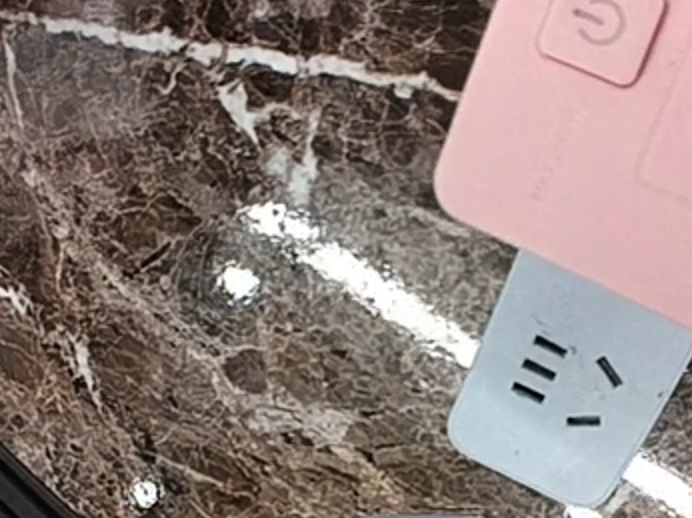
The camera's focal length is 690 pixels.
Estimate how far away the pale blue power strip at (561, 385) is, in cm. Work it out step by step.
Actual span ~ 4.3 cm
Edges: (480, 345), (650, 430)
Span in pixels = sqrt((650 - 480)**2 + (430 - 345)**2) = 190 px
Depth = focal length * actual span / span in pixels = 690 * 4.3 / 190 = 15.6 cm
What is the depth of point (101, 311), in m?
0.232
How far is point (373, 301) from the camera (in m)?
0.192
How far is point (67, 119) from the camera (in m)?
0.210
